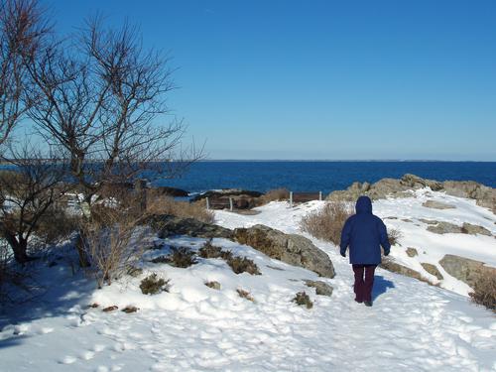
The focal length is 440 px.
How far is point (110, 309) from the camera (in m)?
6.375
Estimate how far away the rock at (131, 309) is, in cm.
644.1
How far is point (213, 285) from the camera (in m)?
7.488
